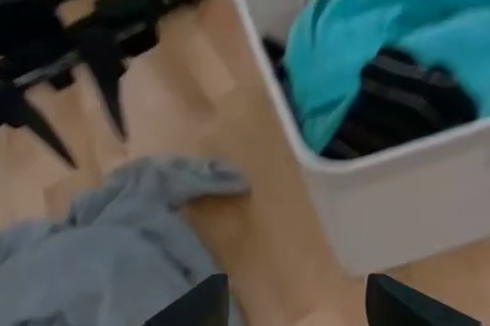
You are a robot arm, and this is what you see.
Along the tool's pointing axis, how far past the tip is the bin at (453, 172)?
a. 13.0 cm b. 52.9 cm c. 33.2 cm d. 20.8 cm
a

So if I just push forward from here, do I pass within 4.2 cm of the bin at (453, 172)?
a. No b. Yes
a

